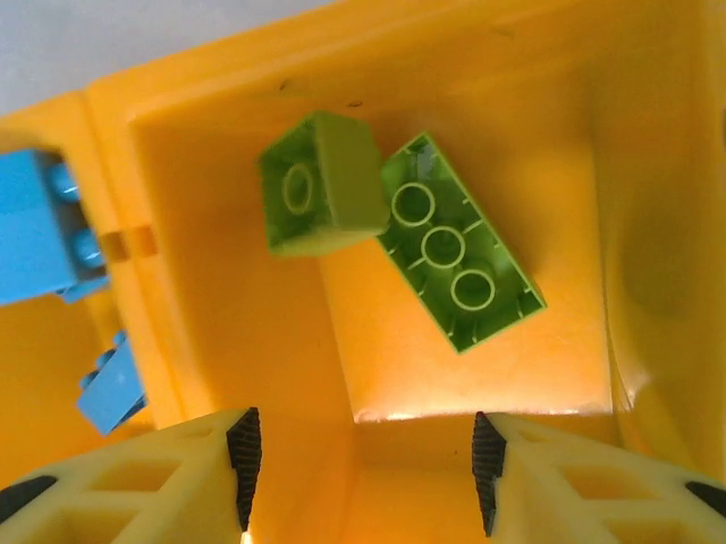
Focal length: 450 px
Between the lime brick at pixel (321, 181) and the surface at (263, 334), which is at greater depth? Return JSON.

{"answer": "surface at (263, 334)"}

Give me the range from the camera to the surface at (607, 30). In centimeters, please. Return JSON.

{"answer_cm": 8.7}

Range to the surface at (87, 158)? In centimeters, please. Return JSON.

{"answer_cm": 9.6}

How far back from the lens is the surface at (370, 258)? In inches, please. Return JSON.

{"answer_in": 6.5}

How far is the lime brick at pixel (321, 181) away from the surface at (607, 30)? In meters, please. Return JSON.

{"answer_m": 0.067}

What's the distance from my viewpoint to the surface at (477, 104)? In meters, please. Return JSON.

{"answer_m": 0.139}

